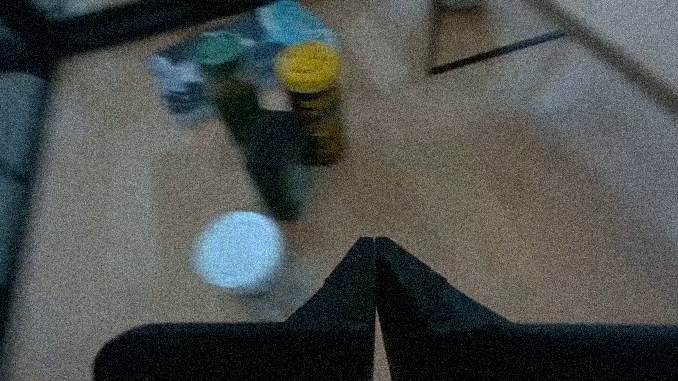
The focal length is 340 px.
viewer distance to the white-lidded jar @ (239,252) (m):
0.19
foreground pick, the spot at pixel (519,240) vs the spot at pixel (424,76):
spot at pixel (519,240)
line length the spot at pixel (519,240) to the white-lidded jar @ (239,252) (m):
0.23
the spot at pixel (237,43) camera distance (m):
0.29
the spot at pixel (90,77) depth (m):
0.45
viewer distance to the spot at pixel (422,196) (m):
0.32
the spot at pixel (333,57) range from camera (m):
0.27
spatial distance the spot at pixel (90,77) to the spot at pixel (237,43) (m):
0.29
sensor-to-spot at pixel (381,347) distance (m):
0.25
